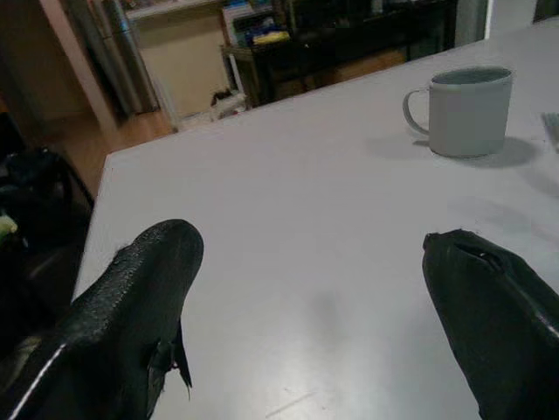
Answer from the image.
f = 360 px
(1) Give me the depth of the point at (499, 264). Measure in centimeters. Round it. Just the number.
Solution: 7
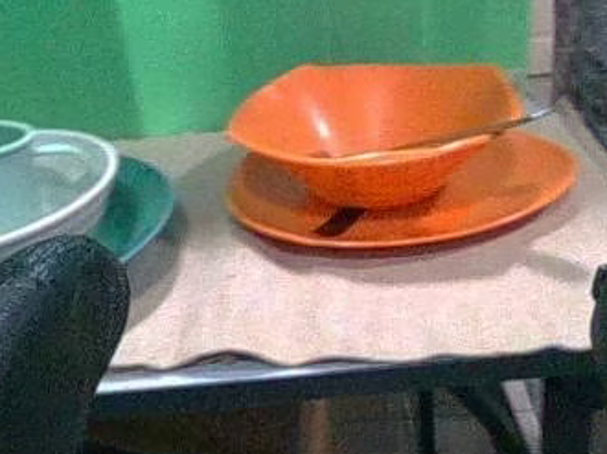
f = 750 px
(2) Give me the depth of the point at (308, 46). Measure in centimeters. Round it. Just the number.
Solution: 58
